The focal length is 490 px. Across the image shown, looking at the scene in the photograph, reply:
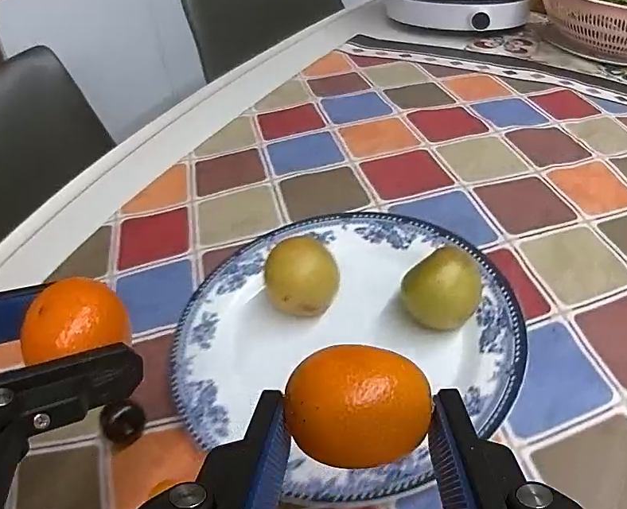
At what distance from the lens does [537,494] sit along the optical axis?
0.07 metres

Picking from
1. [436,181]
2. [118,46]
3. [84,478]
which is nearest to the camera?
[84,478]

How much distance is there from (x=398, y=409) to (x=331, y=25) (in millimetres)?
814

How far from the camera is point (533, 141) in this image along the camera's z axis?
44.3cm

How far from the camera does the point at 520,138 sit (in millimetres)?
449

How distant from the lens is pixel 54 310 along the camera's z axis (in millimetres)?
140

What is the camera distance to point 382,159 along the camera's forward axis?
1.466 ft

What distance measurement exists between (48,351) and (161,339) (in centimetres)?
19.4

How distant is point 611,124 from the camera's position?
453mm

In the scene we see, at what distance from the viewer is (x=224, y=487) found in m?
0.08

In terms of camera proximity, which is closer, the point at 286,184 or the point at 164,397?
the point at 164,397

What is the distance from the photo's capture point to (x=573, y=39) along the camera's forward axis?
0.58 metres

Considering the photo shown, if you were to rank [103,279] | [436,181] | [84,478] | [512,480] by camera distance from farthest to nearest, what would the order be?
1. [436,181]
2. [103,279]
3. [84,478]
4. [512,480]

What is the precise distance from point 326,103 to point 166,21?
77.5 cm

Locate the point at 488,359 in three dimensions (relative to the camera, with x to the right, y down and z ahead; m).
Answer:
(0.099, 0.060, 0.263)

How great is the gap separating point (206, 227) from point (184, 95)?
3.083 feet

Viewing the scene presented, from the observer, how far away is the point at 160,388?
29.5cm

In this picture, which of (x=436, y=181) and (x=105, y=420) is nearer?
(x=105, y=420)

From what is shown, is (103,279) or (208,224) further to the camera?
(208,224)

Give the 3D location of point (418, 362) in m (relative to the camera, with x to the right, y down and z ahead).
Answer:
(0.061, 0.063, 0.279)

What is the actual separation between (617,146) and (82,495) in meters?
0.54

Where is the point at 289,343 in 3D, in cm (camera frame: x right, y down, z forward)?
(-1.6, 5.5, 30.4)

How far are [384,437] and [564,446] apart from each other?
18.2cm
